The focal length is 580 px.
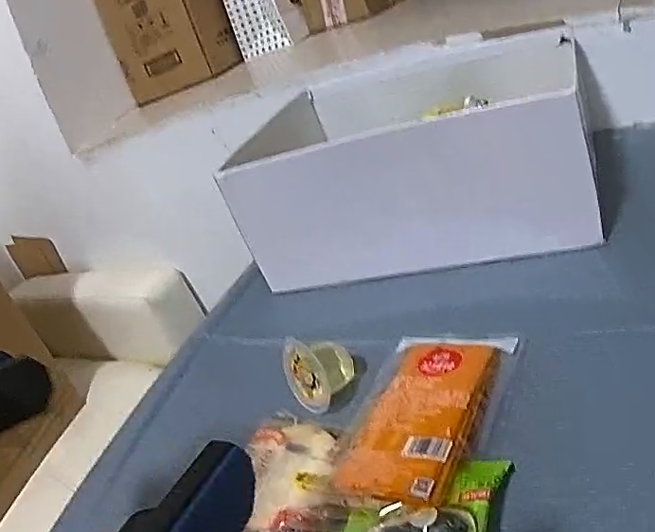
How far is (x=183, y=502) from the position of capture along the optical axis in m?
0.091

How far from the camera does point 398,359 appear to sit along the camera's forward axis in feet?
1.194

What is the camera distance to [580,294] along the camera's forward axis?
1.146ft

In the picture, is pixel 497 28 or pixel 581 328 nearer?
pixel 581 328

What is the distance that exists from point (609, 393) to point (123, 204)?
2.934 feet

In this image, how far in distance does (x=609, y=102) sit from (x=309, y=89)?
33.9cm

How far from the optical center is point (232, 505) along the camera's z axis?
0.100 meters

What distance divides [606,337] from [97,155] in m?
0.882

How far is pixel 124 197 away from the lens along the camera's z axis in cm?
97.6

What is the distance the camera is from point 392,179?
1.342ft

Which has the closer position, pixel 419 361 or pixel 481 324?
pixel 419 361

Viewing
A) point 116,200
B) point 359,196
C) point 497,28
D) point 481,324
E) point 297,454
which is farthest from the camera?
point 116,200

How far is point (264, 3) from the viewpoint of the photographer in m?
0.923

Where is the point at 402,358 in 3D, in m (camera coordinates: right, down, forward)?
(0.045, 0.056, 0.352)

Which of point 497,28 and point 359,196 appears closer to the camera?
point 359,196

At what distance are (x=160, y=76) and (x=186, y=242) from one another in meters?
0.327

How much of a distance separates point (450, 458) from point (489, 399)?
0.060 metres

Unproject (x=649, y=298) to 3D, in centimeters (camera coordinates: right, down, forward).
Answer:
(19.6, 2.0, 31.8)

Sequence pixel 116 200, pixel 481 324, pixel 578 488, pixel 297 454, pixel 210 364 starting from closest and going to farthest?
1. pixel 578 488
2. pixel 297 454
3. pixel 481 324
4. pixel 210 364
5. pixel 116 200

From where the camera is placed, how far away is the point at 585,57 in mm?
498

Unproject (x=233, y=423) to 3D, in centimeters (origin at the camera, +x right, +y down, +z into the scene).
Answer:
(-6.8, 10.6, 39.0)

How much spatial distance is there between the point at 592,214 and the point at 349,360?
193mm

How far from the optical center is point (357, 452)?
286 millimetres
